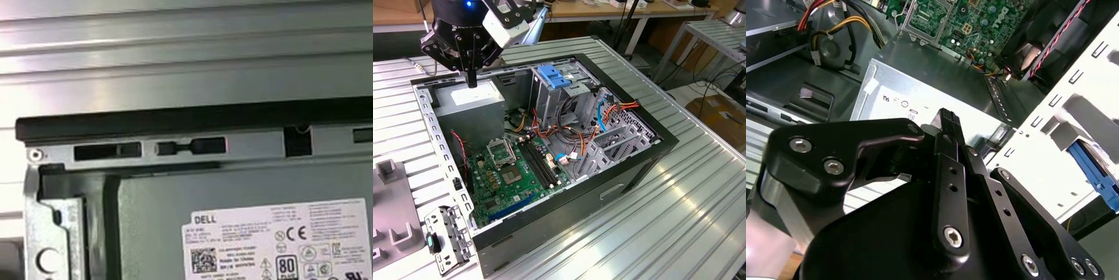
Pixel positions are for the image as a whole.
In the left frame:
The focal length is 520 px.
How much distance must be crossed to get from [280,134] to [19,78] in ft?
0.825

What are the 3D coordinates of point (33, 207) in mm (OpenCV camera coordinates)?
(-59, 26, 206)

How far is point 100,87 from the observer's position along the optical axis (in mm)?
392

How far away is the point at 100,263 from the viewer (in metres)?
0.205

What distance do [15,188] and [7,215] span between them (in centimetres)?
2.0

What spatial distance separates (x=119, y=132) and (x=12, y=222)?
8.12 inches

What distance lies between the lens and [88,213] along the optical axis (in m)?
0.208

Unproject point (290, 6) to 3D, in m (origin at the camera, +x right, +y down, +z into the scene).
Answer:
(0.078, -0.099, 0.390)

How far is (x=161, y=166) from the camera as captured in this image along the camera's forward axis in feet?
0.697

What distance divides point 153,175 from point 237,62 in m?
0.191

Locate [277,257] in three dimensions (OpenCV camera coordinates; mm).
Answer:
(38, 48, 209)

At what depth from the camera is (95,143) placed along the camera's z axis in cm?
21.2

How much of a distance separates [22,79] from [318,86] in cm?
21.6

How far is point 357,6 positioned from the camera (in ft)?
1.268

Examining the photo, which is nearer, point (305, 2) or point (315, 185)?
point (315, 185)

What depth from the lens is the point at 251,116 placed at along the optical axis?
20.8 centimetres

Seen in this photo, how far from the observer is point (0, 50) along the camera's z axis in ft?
1.318

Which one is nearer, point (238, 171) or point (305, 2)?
point (238, 171)

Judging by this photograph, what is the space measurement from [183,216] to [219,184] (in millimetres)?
20

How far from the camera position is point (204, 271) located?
211 millimetres

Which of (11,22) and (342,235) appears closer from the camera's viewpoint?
(342,235)
